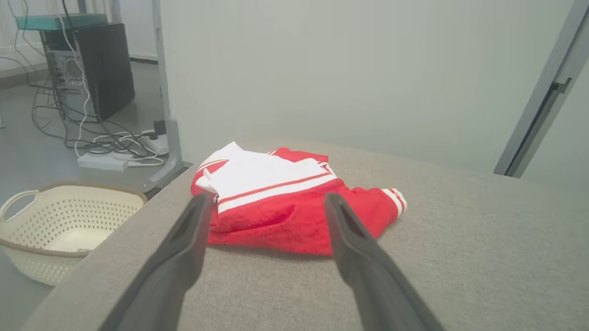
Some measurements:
Question: In this picture, how far from the camera is the spot at (371, 132)?
Answer: 763 millimeters

Question: In this picture, how far from the camera is the spot at (519, 272)?
Answer: 260 millimeters

Question: In this picture, how far from the camera is the spot at (507, 96)?
Answer: 662 millimeters

Question: In this picture, how far from the camera is the spot at (66, 265)?
Answer: 515 millimeters

Question: In this picture, how far from the camera is the spot at (452, 282)?
Answer: 244 millimeters

Question: In this picture, how far from the camera is the spot at (422, 202)?
Answer: 350 millimeters

